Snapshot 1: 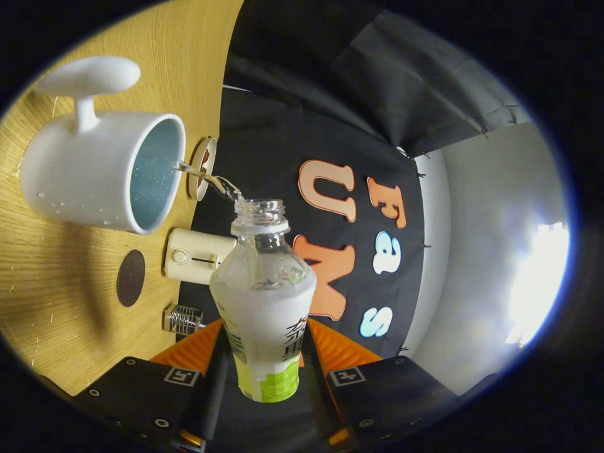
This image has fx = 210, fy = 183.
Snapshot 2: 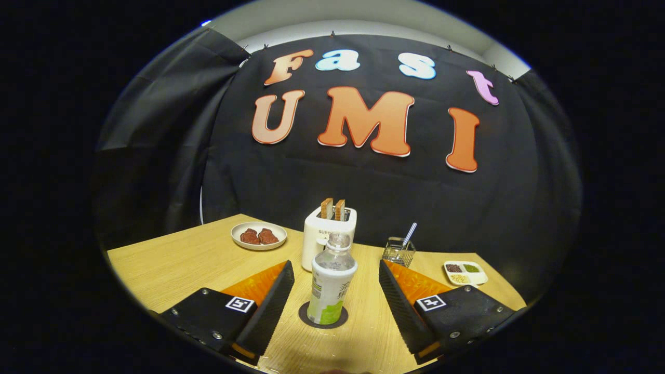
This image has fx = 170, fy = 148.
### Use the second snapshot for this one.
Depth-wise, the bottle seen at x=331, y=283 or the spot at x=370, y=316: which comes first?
the bottle seen at x=331, y=283

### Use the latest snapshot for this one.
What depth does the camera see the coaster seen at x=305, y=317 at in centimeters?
~20.0 cm

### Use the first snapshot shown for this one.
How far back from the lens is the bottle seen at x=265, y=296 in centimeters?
~8.5 cm

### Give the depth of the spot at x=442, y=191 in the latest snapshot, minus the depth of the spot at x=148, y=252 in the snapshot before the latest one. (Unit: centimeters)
29.0 cm

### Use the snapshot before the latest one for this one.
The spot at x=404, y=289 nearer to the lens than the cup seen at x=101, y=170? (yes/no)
no

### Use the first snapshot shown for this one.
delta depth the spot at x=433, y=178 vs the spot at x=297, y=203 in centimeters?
~85.2 cm

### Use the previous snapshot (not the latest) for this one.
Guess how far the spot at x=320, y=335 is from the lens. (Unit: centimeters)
~11.3 cm

